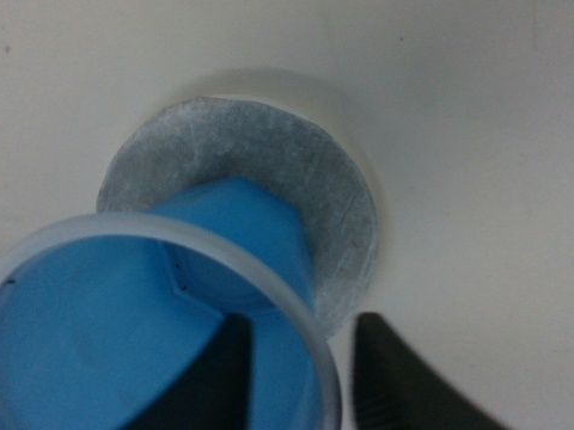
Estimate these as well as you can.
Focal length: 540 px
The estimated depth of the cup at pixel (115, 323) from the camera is 161 mm.
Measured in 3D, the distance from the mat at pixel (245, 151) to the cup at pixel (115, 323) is 65 mm.
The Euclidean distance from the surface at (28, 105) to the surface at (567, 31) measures 156 mm.
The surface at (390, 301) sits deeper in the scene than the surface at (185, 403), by 91 mm.
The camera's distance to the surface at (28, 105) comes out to 166 mm.
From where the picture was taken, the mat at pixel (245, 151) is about 158 mm away.
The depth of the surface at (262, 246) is 160 mm.
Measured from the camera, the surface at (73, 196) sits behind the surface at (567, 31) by 27 mm.
